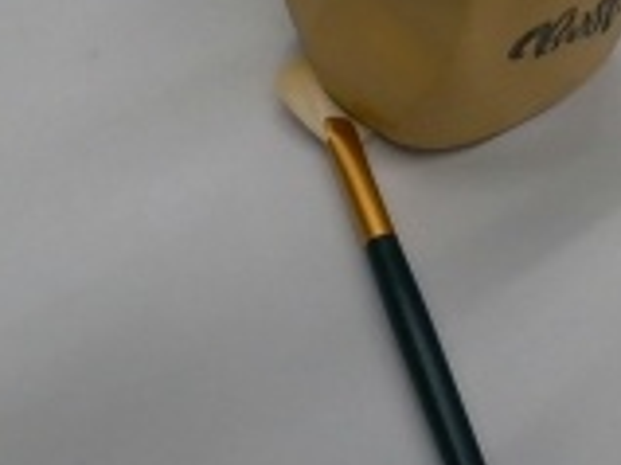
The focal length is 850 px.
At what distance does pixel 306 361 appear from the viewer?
17.0 cm

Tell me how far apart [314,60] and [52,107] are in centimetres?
6.5

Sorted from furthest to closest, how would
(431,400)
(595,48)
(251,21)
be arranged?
1. (251,21)
2. (595,48)
3. (431,400)

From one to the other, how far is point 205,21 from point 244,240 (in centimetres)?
7.0

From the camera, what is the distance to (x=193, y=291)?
179 millimetres

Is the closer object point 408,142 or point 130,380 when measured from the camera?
point 130,380

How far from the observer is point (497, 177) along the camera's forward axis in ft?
0.647

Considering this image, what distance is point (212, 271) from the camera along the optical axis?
181 millimetres

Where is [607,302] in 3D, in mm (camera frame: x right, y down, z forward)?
(62, 15, 179)

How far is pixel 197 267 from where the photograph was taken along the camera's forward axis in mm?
182

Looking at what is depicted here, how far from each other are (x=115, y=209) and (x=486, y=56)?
0.284ft

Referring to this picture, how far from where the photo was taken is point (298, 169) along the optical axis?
19.7cm

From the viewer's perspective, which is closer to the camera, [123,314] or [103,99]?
[123,314]

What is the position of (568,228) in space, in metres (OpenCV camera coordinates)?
(0.057, -0.001, 0.190)

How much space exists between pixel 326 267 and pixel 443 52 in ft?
0.166

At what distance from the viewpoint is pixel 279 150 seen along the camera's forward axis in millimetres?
200

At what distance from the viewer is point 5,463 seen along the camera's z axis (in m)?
0.157

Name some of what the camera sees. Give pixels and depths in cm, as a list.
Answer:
- gold ferrule (357, 185): 18.8 cm
